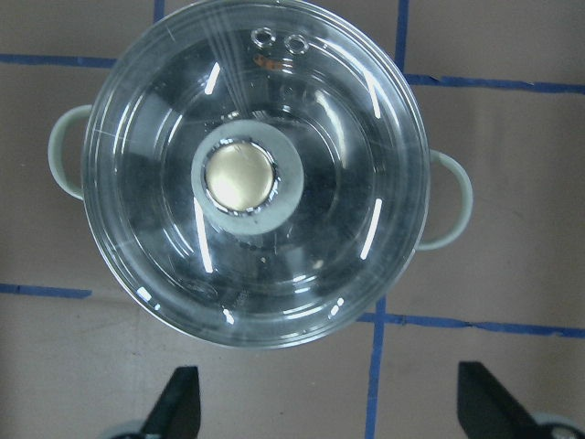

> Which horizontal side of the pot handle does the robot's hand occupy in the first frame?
Right
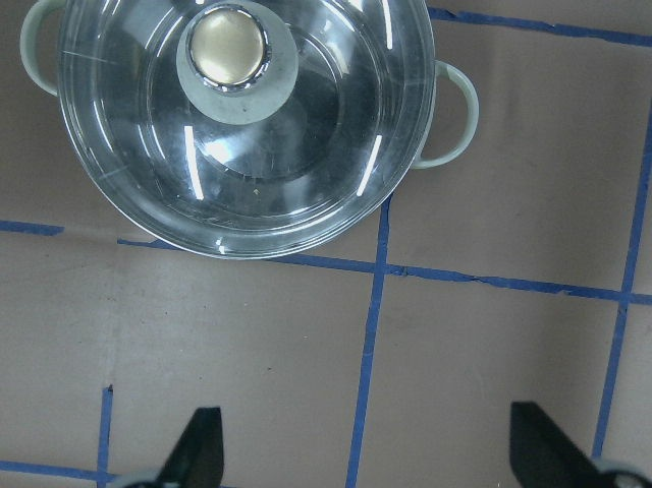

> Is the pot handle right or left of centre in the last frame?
Right
